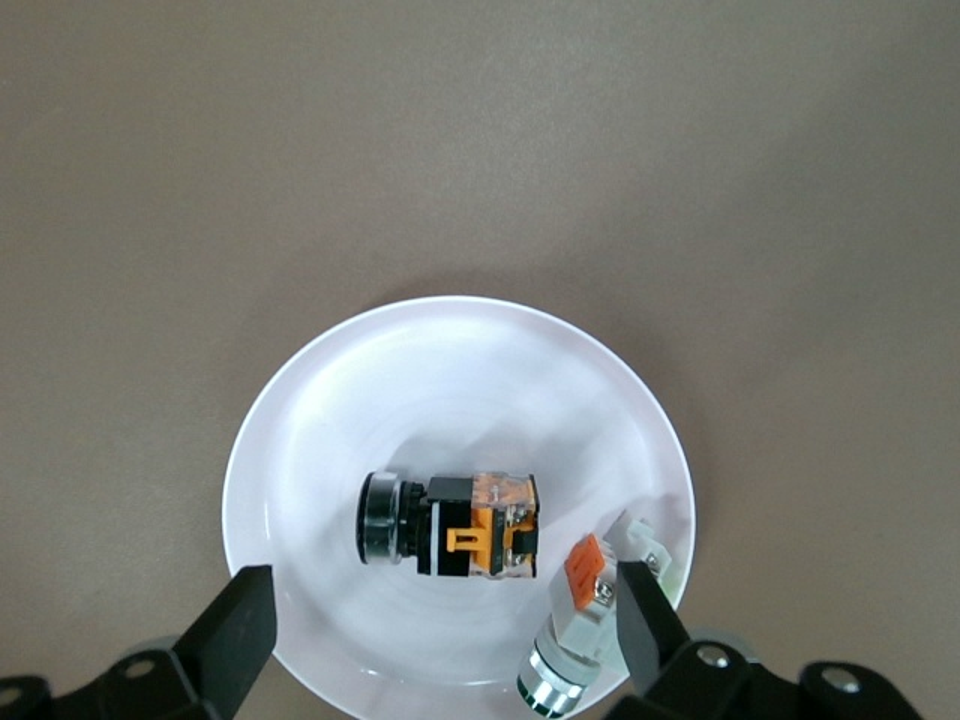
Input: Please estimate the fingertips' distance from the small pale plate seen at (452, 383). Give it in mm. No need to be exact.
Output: Distance is 87 millimeters.
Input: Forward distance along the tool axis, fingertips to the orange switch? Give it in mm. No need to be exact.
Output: Estimated 45 millimeters.
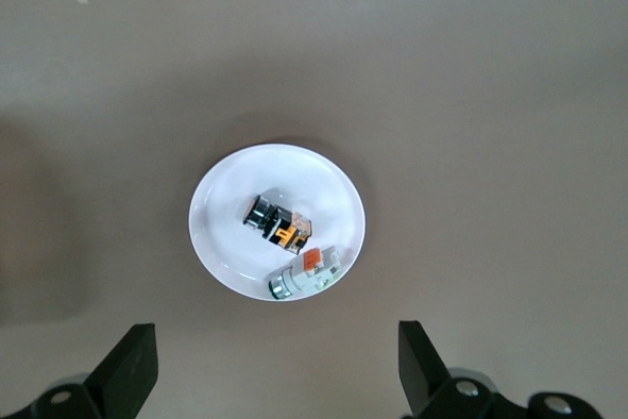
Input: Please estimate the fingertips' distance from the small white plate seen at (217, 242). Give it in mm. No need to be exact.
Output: Distance is 302 millimeters.
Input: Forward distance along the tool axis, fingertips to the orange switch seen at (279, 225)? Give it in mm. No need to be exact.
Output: Estimated 248 millimeters.
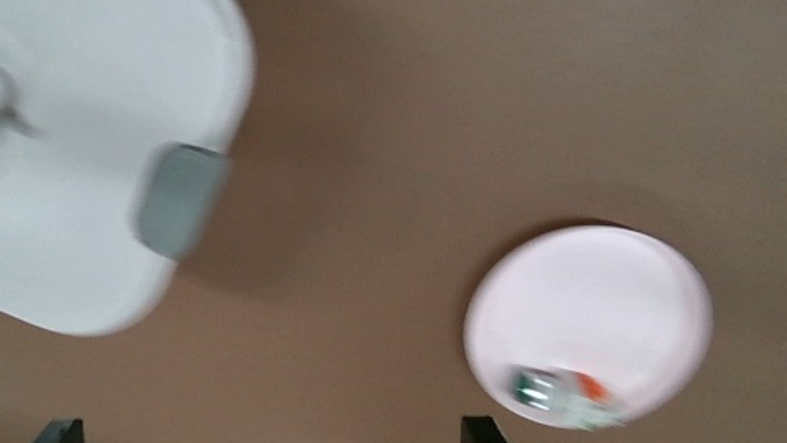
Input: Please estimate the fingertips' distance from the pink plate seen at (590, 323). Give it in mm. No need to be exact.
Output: Distance is 435 millimeters.
